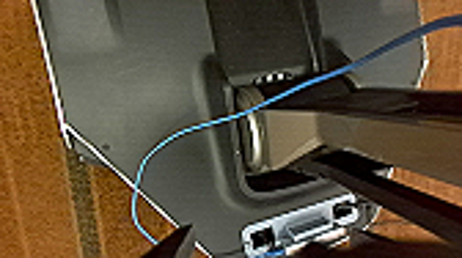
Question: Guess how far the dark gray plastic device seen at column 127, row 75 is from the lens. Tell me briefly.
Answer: About 0.349 m.

